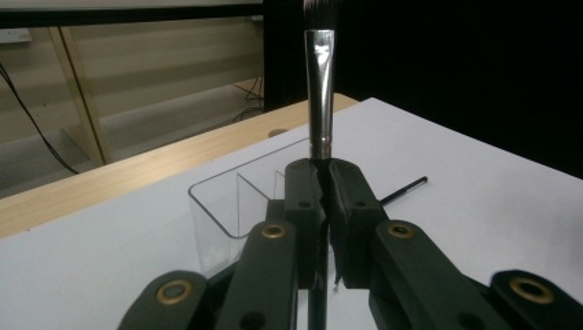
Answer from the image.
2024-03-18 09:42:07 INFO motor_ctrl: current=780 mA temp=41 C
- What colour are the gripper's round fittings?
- Brass or gold
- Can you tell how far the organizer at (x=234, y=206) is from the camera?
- 9 inches
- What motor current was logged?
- 780 mA
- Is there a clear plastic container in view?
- Yes, a clear plastic container is behind the gripper.
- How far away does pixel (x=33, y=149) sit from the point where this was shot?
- 55 inches
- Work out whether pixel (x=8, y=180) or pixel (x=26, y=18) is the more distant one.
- Pixel (x=8, y=180)
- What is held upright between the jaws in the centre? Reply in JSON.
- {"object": "brush"}
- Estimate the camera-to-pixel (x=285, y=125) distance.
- 22 inches
